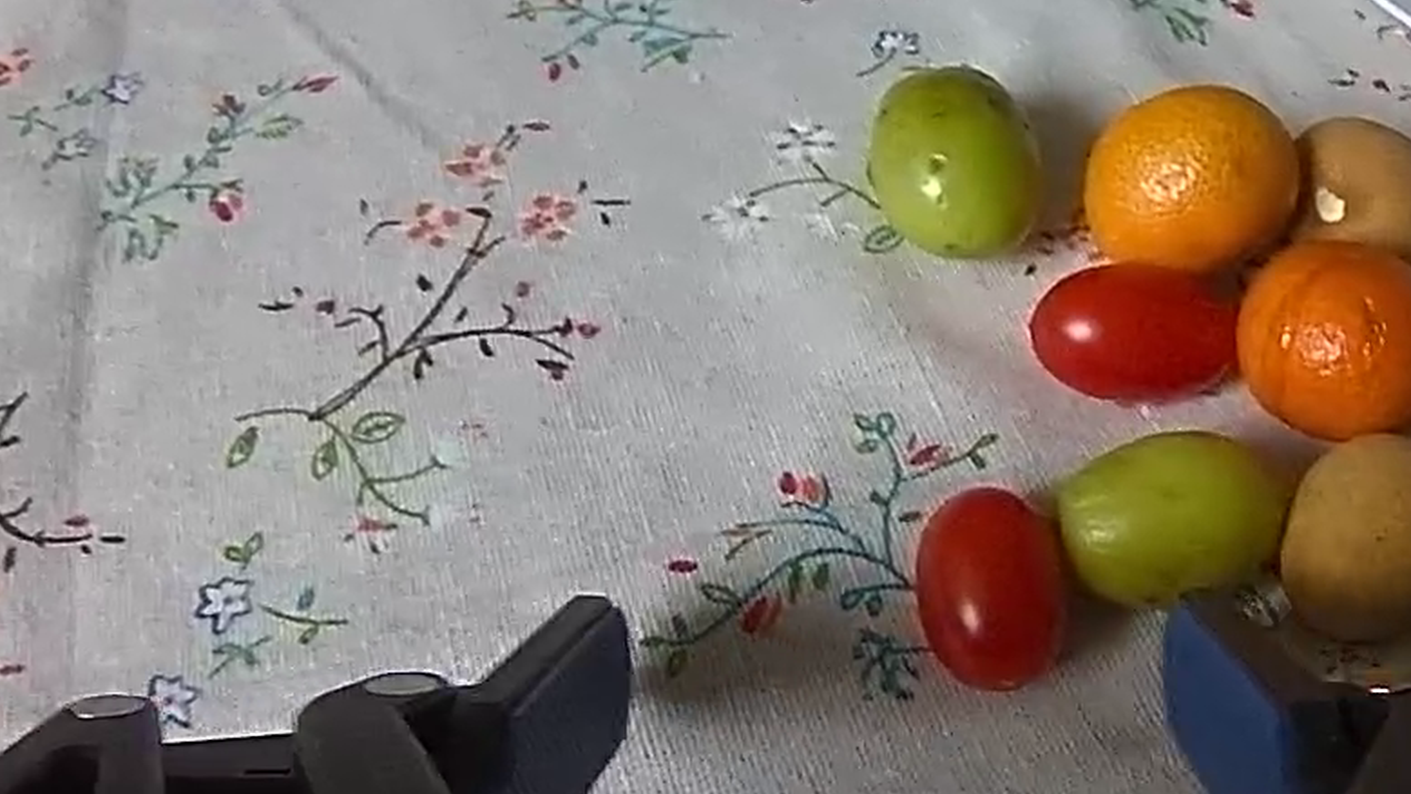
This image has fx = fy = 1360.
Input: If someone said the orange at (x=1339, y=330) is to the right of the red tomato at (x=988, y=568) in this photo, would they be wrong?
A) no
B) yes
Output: A
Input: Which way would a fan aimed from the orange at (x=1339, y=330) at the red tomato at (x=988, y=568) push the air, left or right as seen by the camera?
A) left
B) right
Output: A
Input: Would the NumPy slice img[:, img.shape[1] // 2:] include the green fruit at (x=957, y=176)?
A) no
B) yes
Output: B
